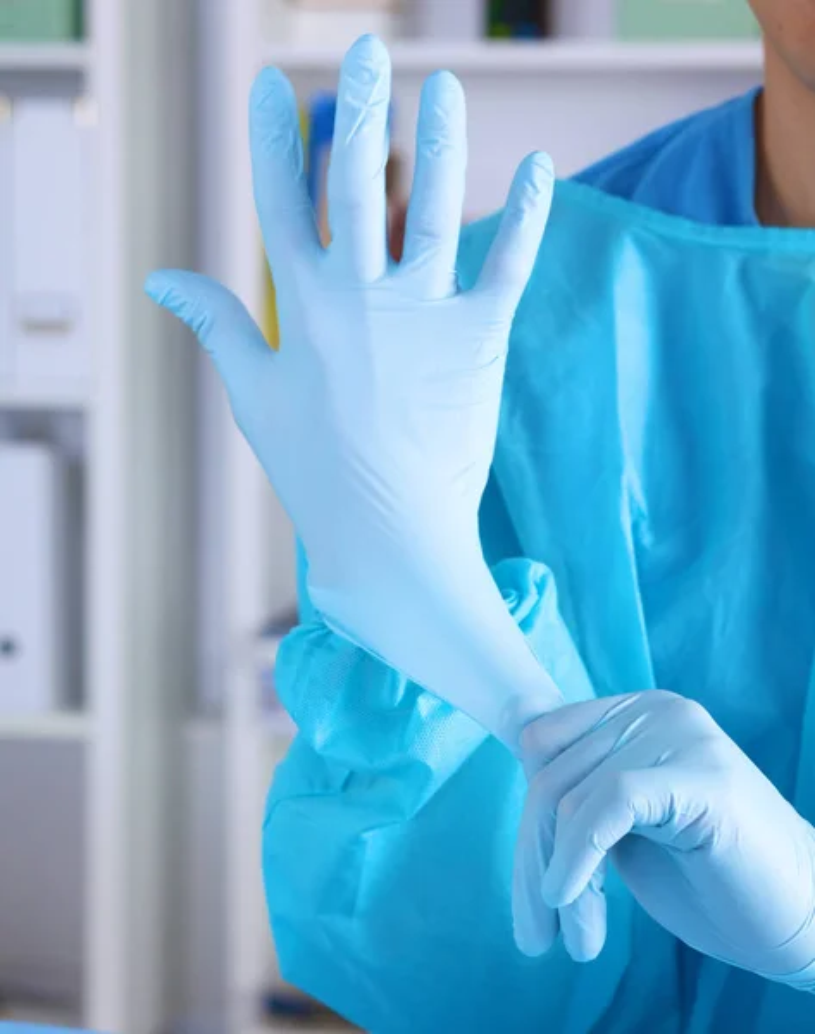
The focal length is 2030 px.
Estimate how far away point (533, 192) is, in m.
1.095
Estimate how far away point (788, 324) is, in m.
1.230
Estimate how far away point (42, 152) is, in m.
2.238
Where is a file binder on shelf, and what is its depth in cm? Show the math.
Pixel: (49, 238)
Edge pixels: (49, 379), (52, 100)
Size in pixels = √((52 − 49)² + (379 − 100)²) = 279 px
True size ≈ 31.0 cm
Depth = focal length × true size / size in pixels = 2030 × 31.0 / 279 = 225.6 cm
